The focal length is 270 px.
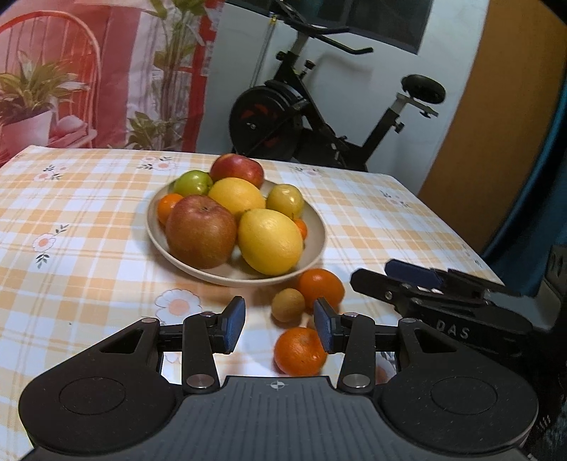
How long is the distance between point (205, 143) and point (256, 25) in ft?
2.720

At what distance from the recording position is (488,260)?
0.707 m

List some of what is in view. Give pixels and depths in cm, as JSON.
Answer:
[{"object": "checked tabletop", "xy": [78, 227], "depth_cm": 23.6}, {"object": "beige bowl", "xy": [315, 245], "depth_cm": 28.3}, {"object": "small brownish kiwi-like fruit", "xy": [288, 305], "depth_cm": 20.7}, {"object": "orange mandarin", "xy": [321, 287], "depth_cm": 22.1}, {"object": "yellow-green fruit", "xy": [285, 200], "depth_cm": 30.1}, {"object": "green fruit", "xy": [193, 183], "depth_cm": 27.7}]

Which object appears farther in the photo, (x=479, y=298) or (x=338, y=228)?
(x=338, y=228)

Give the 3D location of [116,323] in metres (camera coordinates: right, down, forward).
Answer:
(-0.125, 0.065, 0.173)

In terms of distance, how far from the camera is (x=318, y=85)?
135.0cm

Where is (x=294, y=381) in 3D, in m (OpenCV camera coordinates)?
(0.004, 0.036, 0.061)

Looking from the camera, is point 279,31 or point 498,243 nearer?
point 498,243

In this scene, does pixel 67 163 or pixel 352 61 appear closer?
pixel 67 163

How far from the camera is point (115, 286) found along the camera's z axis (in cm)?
19.8

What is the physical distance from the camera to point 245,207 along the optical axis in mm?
257

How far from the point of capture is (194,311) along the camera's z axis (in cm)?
20.4

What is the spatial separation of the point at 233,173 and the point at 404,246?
26.1 cm

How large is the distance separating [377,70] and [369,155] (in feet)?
1.736

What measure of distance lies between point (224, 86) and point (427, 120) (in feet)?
3.781

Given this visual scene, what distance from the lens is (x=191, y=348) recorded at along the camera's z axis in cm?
7.7

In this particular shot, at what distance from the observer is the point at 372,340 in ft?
0.268

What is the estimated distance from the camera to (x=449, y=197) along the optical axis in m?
0.729
